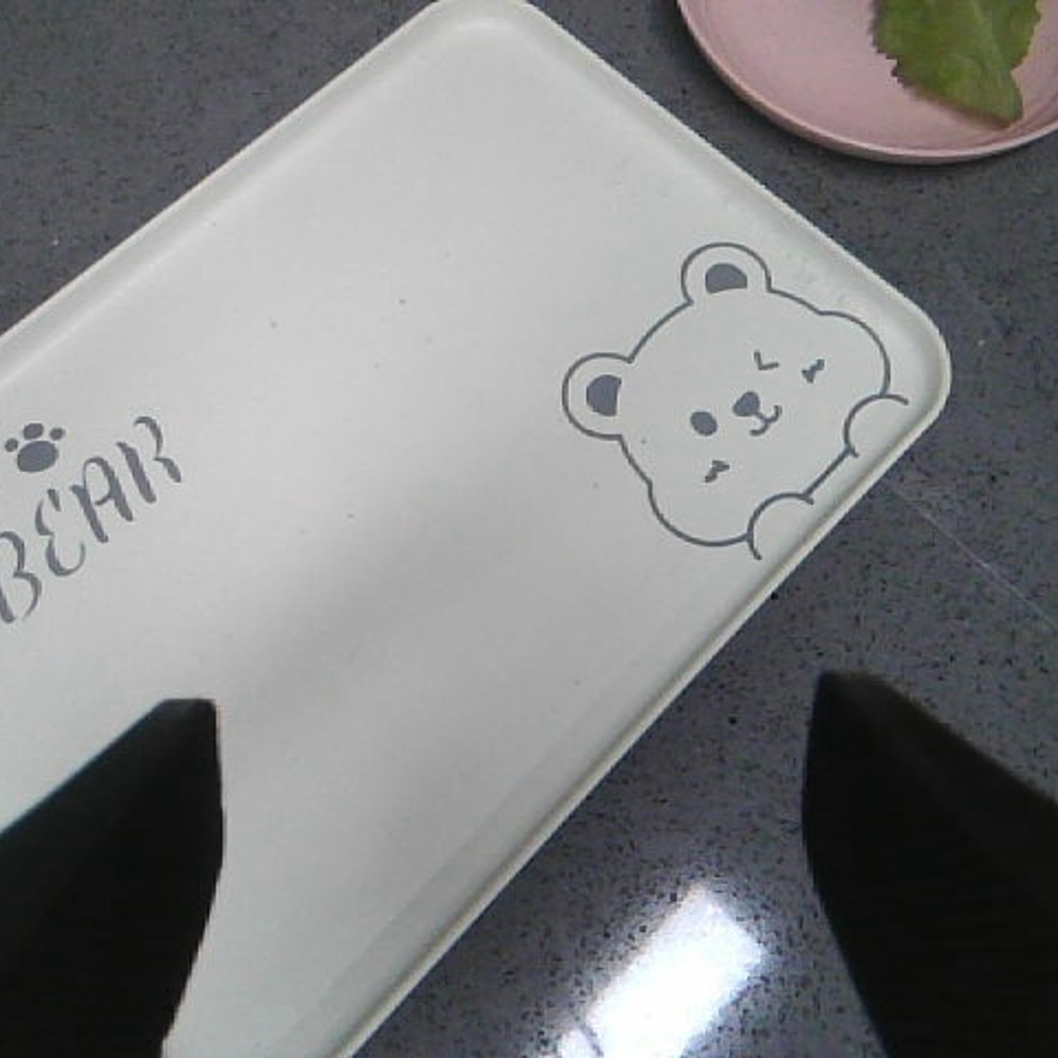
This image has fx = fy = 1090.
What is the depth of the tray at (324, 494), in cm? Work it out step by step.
Physical span ~ 26.7 cm
Edge pixels: (84, 274), (614, 760)
Apparent span = sqrt((614 - 84)**2 + (760 - 274)**2) = 719 px
Depth = focal length * physical span / apparent span = 1090 * 26.7 / 719 = 40.5 cm
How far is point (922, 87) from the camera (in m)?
0.461
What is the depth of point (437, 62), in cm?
46.2
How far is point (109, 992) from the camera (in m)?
0.089
